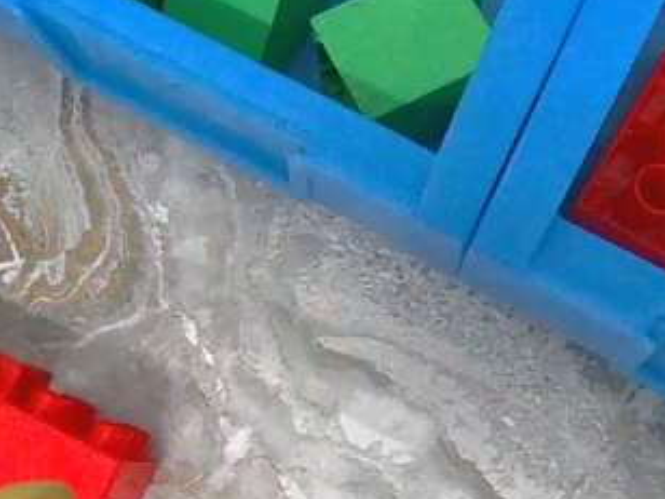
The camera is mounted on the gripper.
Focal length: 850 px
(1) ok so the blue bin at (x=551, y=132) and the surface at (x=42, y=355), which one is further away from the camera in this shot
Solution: surface at (x=42, y=355)
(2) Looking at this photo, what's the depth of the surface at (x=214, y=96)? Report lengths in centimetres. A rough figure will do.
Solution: 18
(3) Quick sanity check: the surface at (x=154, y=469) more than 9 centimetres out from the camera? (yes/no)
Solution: yes
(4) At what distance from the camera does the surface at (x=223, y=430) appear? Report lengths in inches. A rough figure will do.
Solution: 9
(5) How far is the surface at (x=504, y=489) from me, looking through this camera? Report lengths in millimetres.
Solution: 209
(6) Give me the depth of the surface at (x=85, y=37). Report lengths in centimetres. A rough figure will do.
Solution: 19
